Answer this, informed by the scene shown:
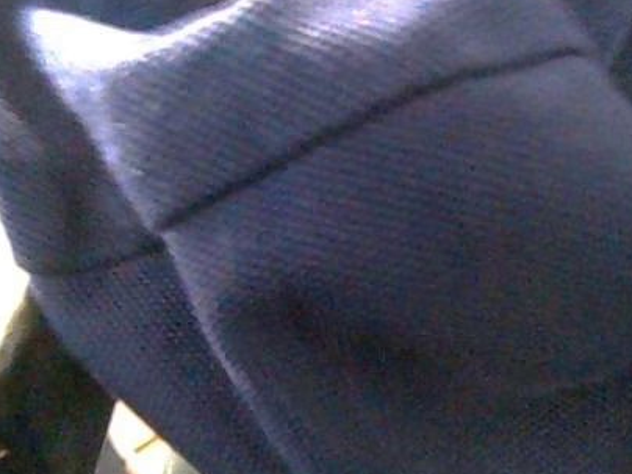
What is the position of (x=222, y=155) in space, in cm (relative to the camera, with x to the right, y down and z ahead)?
(-0.8, -0.7, 5.5)

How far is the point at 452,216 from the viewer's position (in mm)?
55

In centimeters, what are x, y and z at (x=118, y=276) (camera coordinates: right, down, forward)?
(-1.9, 0.4, 6.3)

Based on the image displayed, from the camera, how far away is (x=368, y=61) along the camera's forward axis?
0.171 ft

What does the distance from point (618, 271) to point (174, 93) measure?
4.3cm

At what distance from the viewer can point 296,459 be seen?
0.063m

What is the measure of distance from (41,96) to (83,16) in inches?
0.42

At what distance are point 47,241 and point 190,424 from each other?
23 millimetres

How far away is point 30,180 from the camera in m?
0.063

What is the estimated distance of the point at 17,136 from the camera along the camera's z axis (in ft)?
0.208

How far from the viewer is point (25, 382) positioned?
0.063 metres

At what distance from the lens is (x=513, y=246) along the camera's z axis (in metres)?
0.056

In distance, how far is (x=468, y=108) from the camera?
53 mm

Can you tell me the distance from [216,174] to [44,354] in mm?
27

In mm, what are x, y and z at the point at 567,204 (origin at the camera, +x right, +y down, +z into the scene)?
(22, -3, 55)

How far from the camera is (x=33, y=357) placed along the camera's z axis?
64mm

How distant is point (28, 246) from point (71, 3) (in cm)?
2.7
